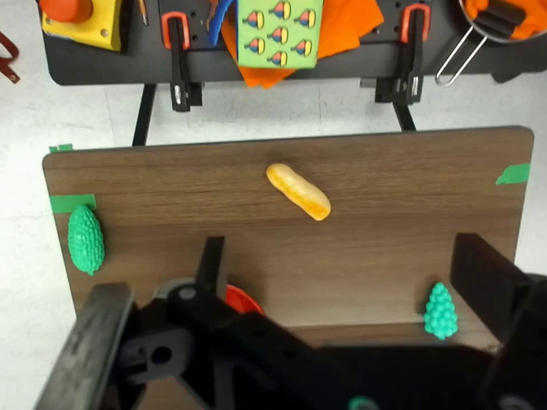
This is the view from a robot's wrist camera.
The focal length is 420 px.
i need the depth for the spot at (324, 212)
No need to be exact.
53 cm.
Is the spot at (43, 140) nearer to the point the photo was taken from than the spot at (248, 147)?
No.
Who is nearer to the camera, the bowl at pixel (244, 300) or the spot at (517, 35)?
The spot at (517, 35).
Estimate depth: the spot at (374, 327). No need to be exact.
62 cm.
Checking: how far is the spot at (343, 172) from my camera right now? No need to be exact.
54 cm.
